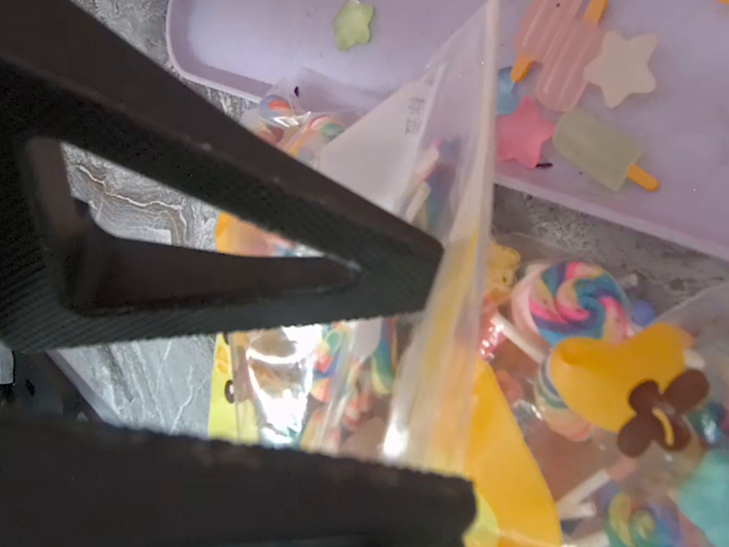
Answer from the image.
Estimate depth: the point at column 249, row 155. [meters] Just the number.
0.085
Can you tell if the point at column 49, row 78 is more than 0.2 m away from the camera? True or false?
False
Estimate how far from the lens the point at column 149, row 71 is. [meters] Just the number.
0.083
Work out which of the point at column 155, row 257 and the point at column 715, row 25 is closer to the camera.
point at column 155, row 257
